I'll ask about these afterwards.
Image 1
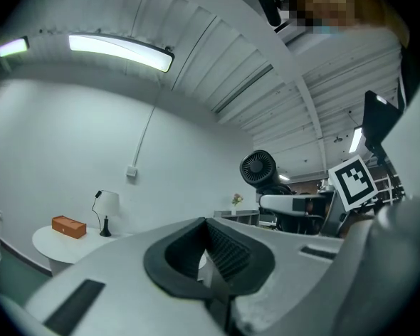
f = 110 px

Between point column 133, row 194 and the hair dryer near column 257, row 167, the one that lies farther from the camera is point column 133, row 194.
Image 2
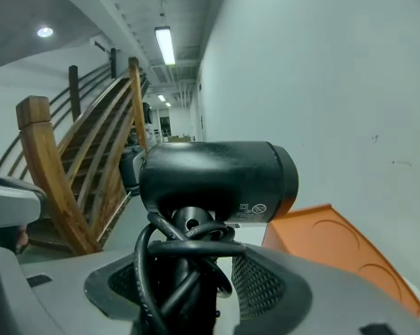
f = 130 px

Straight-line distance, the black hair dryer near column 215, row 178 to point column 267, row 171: 0.04 m.
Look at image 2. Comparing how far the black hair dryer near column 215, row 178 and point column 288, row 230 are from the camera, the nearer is the black hair dryer near column 215, row 178.
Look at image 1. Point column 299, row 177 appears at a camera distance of 4.50 m.
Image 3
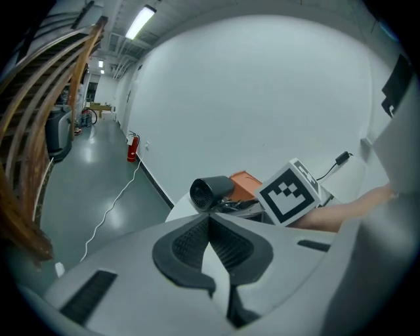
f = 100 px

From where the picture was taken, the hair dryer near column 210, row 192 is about 0.21 m away.
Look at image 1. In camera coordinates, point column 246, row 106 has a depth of 1.64 m.
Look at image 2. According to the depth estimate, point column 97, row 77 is 2.45 m from the camera.
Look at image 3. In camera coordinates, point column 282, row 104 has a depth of 0.40 m.
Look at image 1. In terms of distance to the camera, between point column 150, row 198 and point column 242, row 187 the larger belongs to point column 242, row 187.
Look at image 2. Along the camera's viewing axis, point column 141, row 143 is 2.33 m out.
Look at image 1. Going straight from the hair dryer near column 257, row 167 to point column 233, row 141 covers 1.78 m.
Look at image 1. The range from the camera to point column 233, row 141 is 1.89 m.
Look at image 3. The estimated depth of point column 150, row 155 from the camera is 1.16 m.
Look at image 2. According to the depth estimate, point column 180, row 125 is 4.71 m from the camera.
